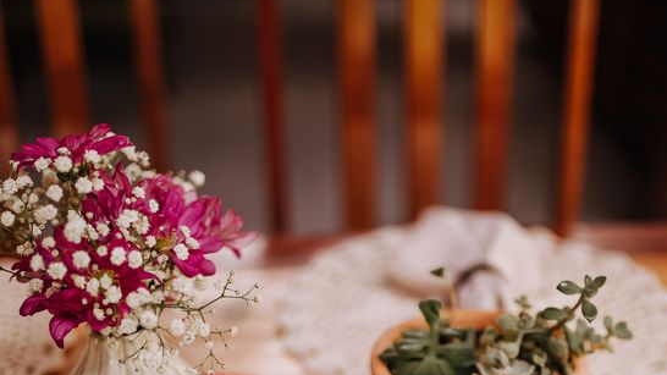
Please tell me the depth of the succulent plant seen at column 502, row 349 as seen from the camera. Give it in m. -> 0.729m.
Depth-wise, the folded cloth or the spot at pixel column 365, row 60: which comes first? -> The folded cloth.
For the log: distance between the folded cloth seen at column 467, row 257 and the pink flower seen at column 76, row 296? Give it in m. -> 0.355m.
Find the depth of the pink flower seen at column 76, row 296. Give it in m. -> 0.665m.
